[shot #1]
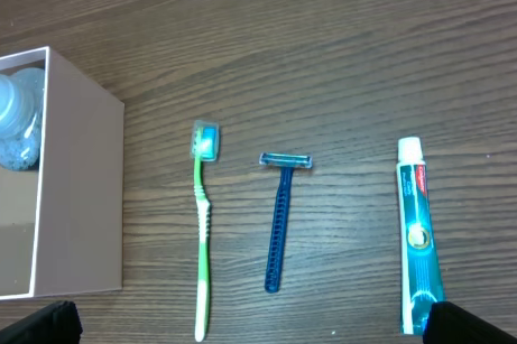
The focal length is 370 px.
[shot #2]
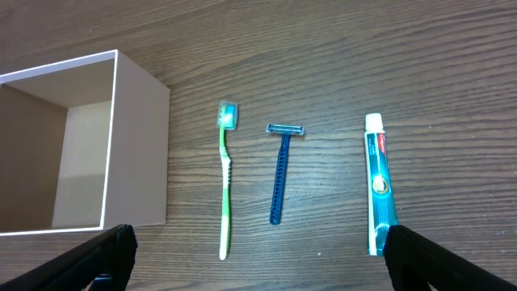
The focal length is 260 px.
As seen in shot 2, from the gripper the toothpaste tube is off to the right.
